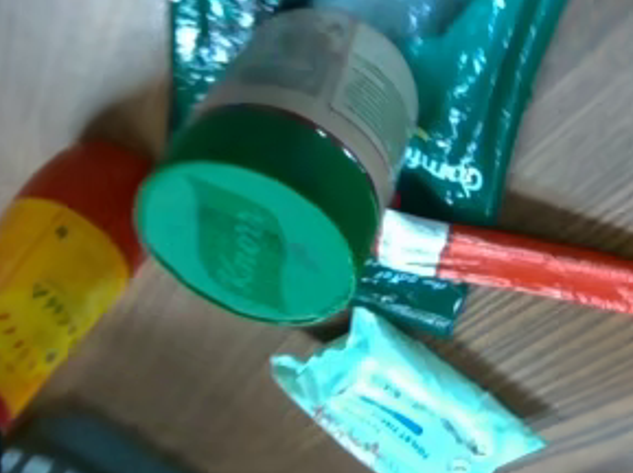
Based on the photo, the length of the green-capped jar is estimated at ten centimetres.
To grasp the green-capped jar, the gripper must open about six centimetres.
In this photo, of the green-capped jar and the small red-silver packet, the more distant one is the small red-silver packet.
